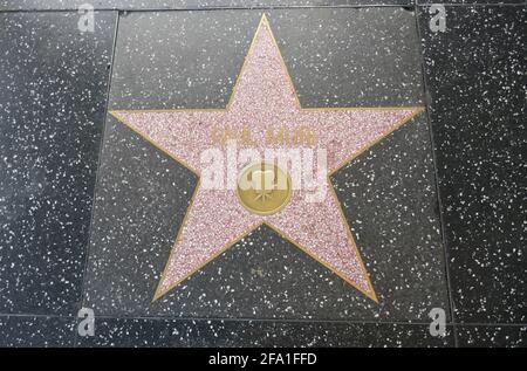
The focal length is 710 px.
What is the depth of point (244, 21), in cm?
197.1
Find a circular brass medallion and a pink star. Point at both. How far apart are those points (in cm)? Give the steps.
Circular brass medallion: at (264, 189), depth ~ 183.8 cm
Pink star: at (264, 114), depth ~ 188.2 cm
Offset across the image ~ 19.9 cm
Depth offset = 188.2 - 183.8 = 4.4 cm
Total distance = sqrt(offset across the image**2 + depth offset**2) = sqrt(19.9**2 + 4.4**2) = 20.4 cm
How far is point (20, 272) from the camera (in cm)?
182.6
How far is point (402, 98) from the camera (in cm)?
189.4
